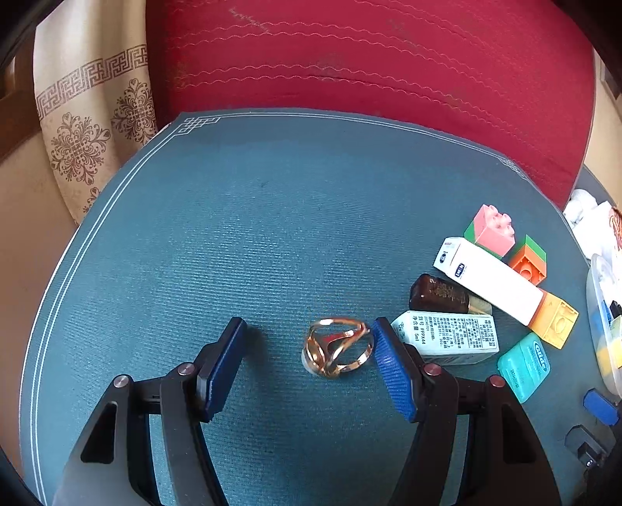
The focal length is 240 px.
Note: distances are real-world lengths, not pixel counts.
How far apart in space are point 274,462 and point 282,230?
0.491ft

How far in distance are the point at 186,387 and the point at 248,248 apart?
0.362ft

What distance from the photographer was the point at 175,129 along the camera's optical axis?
0.315m

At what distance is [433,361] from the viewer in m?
0.107

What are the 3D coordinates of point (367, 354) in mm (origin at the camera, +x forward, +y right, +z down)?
(114, 31, 48)

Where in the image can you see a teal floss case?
(524, 366)

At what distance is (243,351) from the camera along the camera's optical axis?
0.352 feet

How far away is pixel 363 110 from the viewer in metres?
0.429

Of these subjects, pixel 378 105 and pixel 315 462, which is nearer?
pixel 315 462

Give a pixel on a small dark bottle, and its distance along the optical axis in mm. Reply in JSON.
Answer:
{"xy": [443, 293], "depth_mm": 125}

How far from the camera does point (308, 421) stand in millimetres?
97

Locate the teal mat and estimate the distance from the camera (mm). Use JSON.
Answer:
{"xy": [233, 233], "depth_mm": 170}

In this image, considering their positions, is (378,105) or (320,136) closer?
(320,136)

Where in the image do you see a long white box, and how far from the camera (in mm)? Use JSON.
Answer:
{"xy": [490, 280], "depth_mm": 110}

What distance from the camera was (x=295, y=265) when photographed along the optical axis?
6.12 inches

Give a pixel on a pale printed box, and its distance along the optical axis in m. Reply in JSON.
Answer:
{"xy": [451, 336], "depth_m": 0.104}

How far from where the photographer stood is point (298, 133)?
296mm

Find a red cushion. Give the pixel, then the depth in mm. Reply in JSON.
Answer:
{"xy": [369, 65], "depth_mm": 358}

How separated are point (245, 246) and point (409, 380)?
132 mm

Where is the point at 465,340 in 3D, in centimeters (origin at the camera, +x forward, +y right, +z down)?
(10.3, 8.5, 4.3)

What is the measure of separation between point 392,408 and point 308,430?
0.147 ft

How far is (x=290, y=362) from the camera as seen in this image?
0.116 m

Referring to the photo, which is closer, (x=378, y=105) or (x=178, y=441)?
(x=178, y=441)
